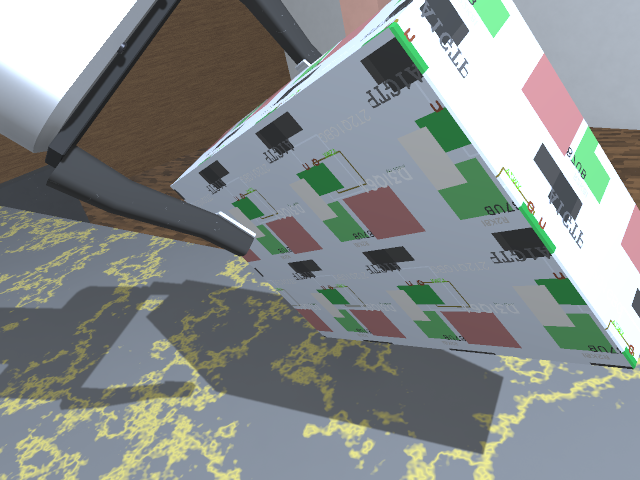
The box at x=435, y=193 appears at a camera distance of 18.1 cm.
From where the picture was taken, the spot at pixel x=334, y=77 is about 16.6 cm away.
Seen from the camera, the spot at pixel x=634, y=275 lies at a depth of 19.9 cm.
The spot at pixel x=531, y=293 appears at a camera distance of 19.3 cm.
The depth of the spot at pixel x=421, y=232 is 20.4 cm.
